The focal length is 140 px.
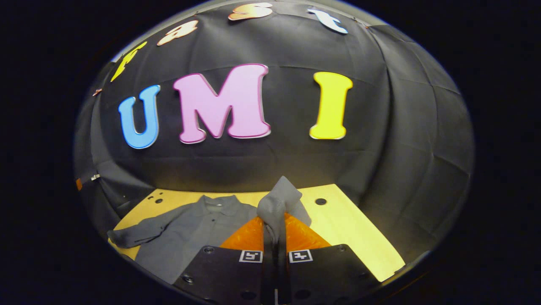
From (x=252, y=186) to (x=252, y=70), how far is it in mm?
558

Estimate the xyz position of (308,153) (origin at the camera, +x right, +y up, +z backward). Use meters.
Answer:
(0.158, 0.012, -0.559)

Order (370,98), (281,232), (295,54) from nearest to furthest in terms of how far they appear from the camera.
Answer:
1. (281,232)
2. (295,54)
3. (370,98)

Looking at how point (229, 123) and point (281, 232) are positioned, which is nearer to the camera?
point (281, 232)

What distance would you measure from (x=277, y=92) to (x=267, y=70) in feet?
0.341

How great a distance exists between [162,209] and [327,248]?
75.9cm

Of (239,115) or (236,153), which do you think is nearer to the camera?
(239,115)

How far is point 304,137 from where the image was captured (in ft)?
1.718

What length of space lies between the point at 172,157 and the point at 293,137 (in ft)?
1.807

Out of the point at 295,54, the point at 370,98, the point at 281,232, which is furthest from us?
the point at 370,98

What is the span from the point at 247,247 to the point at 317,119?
0.518m

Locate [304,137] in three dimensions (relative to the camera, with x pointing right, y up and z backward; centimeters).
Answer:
(13.3, 8.2, -52.3)

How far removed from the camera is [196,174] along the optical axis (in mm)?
566

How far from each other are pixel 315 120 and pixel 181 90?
1.802 ft

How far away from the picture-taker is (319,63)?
0.390 m

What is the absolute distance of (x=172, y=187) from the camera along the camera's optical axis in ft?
2.023

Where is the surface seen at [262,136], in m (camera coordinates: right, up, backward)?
(-0.033, 0.084, -0.500)

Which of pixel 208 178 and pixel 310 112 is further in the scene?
pixel 208 178

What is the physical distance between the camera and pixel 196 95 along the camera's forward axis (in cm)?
39.8

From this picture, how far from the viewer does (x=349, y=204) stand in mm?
476

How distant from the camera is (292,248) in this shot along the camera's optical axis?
0.073 m

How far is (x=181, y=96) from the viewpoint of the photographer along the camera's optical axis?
39.2cm

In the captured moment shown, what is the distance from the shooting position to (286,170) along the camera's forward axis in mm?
590
